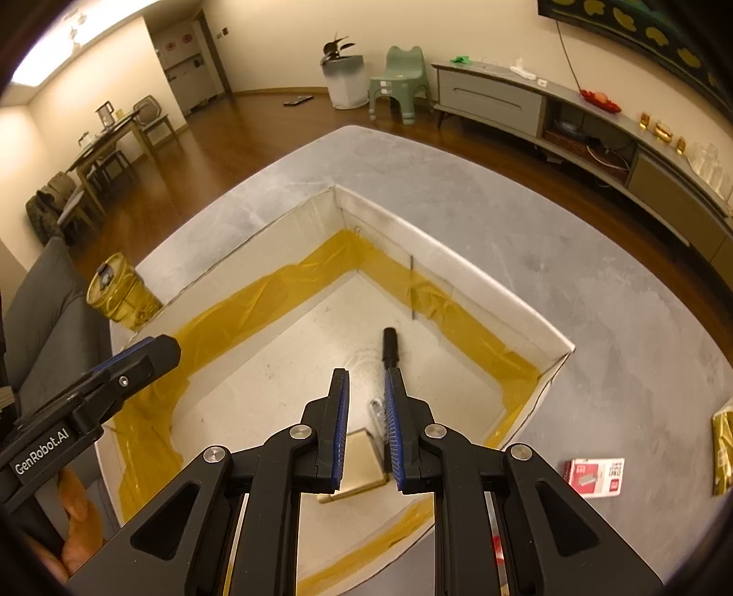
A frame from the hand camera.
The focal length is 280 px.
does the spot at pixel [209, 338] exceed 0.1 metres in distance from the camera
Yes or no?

yes

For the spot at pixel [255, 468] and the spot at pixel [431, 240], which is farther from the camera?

The spot at pixel [431, 240] is further.

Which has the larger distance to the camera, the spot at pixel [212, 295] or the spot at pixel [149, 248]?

I'd go with the spot at pixel [149, 248].

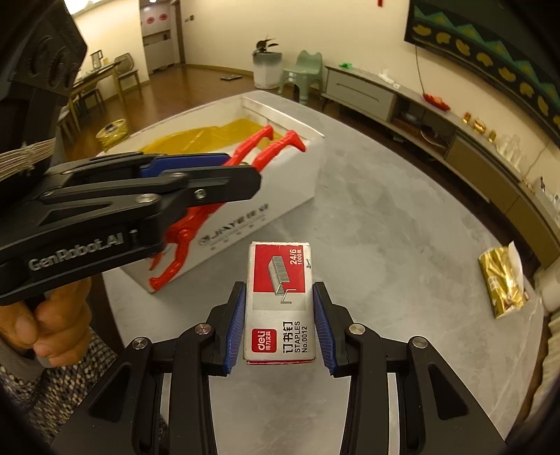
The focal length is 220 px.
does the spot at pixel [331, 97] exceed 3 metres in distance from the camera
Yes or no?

no

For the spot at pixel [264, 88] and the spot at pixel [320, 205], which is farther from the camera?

The spot at pixel [264, 88] is further.

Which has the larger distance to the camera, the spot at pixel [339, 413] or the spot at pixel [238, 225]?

I'd go with the spot at pixel [238, 225].

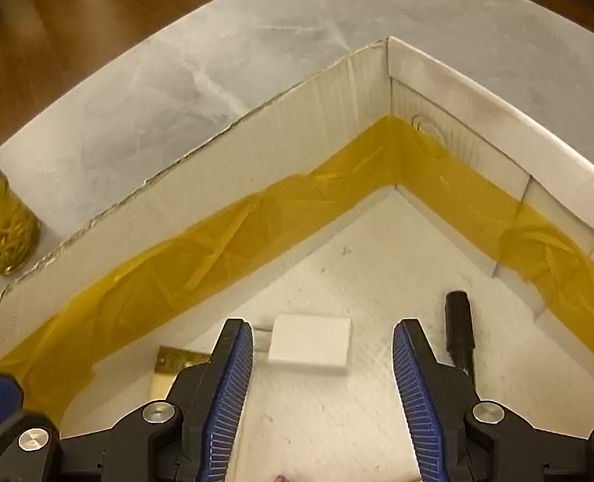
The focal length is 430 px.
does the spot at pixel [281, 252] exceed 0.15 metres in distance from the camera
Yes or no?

yes

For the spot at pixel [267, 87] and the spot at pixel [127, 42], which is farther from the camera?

The spot at pixel [127, 42] is further.

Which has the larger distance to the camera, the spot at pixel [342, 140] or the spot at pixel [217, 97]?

I'd go with the spot at pixel [217, 97].

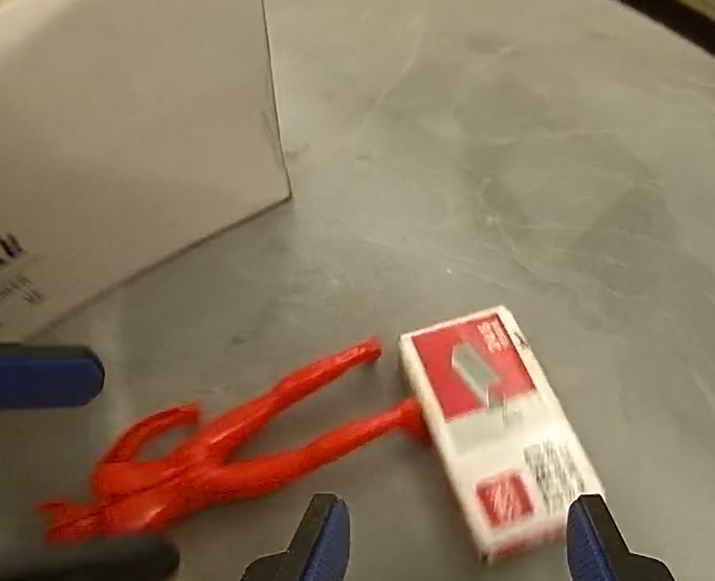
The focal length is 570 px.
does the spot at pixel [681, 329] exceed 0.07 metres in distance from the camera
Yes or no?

yes

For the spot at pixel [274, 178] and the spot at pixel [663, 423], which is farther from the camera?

The spot at pixel [274, 178] is further.

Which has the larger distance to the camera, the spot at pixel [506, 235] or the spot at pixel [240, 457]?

I'd go with the spot at pixel [506, 235].

